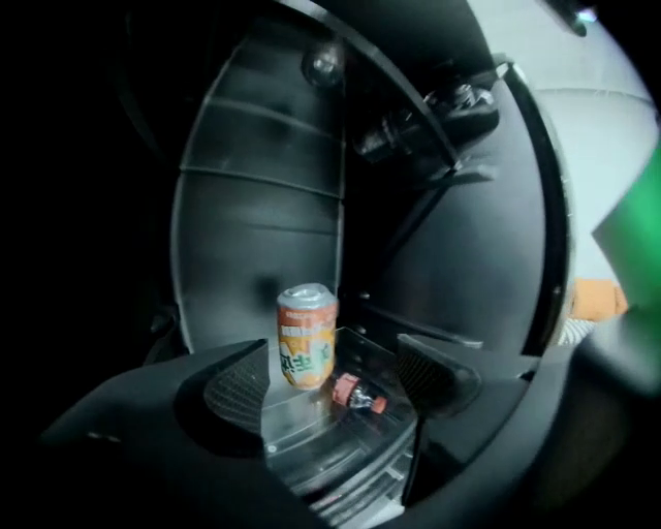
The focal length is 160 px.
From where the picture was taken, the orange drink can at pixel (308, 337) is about 13.0 centimeters away.
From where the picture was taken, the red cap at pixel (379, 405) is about 20.0 centimeters away.
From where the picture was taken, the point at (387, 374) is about 20.9 centimeters away.
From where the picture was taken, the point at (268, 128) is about 16.7 centimeters away.
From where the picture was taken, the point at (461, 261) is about 14.2 centimeters away.
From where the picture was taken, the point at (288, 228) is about 22.2 centimeters away.
